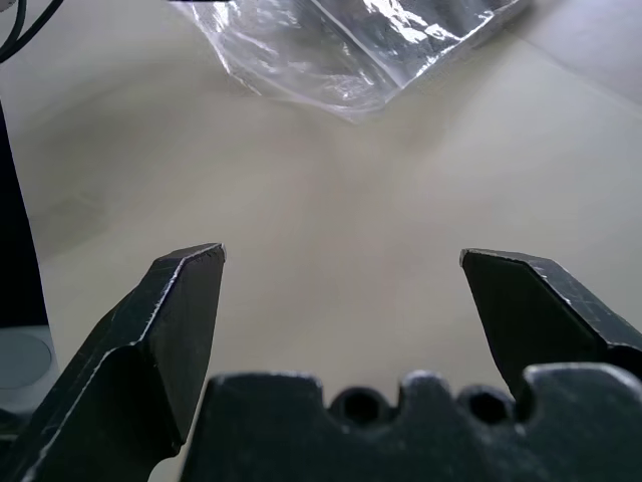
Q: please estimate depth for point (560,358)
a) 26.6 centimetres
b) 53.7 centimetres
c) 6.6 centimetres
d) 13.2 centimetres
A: c)
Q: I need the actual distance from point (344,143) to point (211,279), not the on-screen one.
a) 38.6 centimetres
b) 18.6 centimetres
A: b)
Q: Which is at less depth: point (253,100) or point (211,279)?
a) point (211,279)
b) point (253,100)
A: a)
